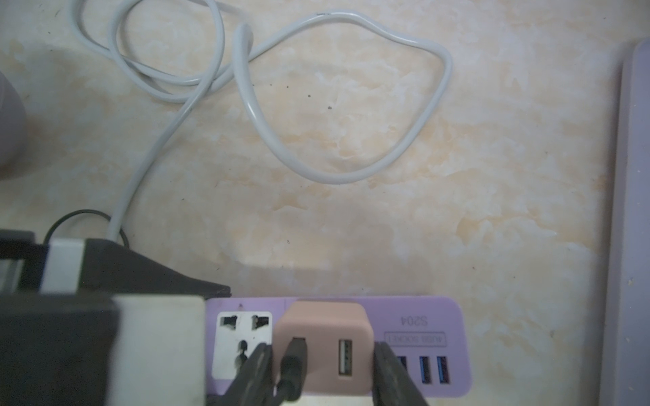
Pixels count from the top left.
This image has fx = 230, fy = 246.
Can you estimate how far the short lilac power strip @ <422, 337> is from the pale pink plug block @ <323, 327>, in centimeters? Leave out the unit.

6.6

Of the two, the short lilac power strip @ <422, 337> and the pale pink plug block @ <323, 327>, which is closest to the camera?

pale pink plug block

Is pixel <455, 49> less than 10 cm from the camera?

No

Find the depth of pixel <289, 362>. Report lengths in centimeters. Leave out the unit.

7.4

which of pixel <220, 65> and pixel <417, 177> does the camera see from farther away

pixel <220, 65>

